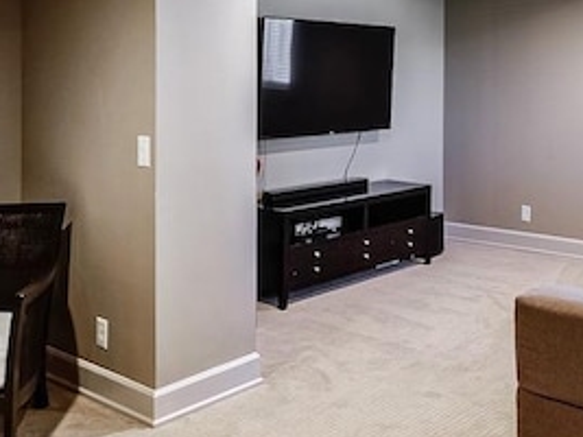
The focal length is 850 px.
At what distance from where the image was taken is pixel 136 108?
3558mm

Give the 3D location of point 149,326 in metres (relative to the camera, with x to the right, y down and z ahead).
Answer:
(-0.57, 0.44, 3.59)

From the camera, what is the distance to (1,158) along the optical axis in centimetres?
418

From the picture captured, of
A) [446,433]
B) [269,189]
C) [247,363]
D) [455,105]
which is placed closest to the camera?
[446,433]

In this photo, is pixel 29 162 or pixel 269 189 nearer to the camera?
pixel 29 162

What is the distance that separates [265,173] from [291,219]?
580 mm

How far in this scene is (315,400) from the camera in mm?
3730

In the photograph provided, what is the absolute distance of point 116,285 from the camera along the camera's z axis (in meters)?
3.74

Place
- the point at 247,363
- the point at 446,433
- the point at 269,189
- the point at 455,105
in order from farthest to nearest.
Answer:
the point at 455,105 > the point at 269,189 > the point at 247,363 > the point at 446,433

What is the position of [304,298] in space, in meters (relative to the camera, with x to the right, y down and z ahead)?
(0.09, 0.51, 5.50)

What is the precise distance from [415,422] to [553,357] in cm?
99

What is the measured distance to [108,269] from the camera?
3.78 meters

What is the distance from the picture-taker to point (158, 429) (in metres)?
3.52

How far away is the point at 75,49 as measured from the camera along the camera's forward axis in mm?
3850

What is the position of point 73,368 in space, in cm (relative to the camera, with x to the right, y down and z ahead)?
(-96, 67, 400)

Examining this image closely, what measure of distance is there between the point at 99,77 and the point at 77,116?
0.81 feet

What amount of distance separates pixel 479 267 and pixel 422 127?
1493 millimetres

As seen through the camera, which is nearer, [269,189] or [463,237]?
[269,189]

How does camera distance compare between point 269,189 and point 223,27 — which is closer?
point 223,27

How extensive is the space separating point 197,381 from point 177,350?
17cm

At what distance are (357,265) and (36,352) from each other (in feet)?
8.66

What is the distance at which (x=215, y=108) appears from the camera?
369cm

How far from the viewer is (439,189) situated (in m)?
7.42
